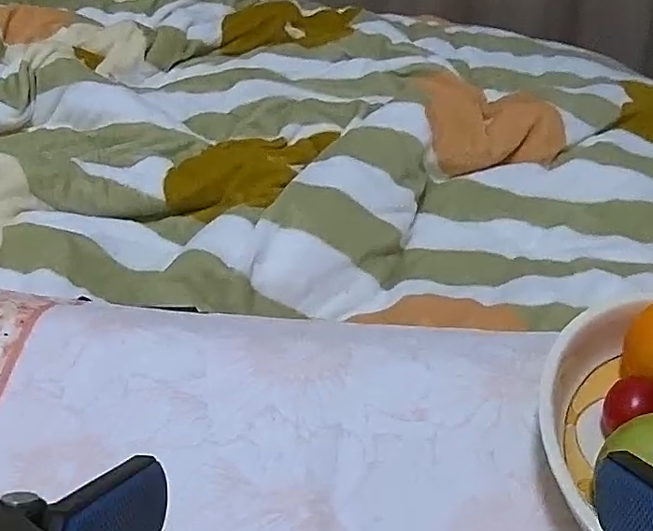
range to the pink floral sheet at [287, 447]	30.3 centimeters.
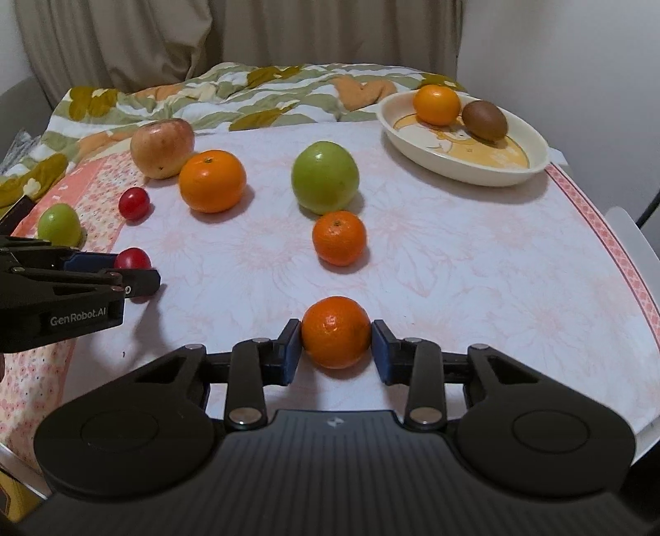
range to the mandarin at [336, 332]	12.8 centimeters.
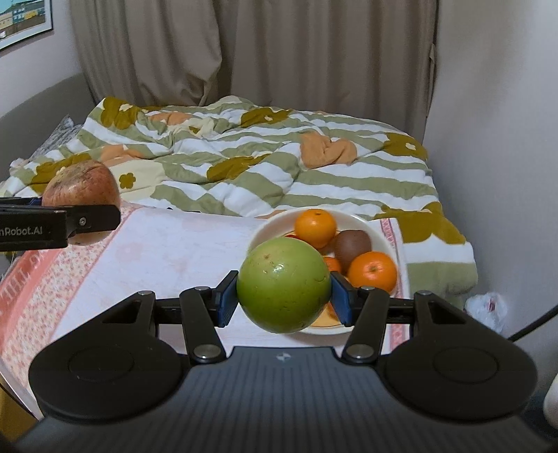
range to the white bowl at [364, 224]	36.4 centimeters.
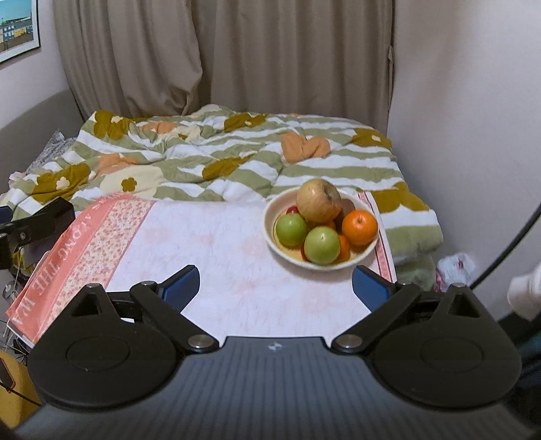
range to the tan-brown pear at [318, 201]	37.4 centimeters.
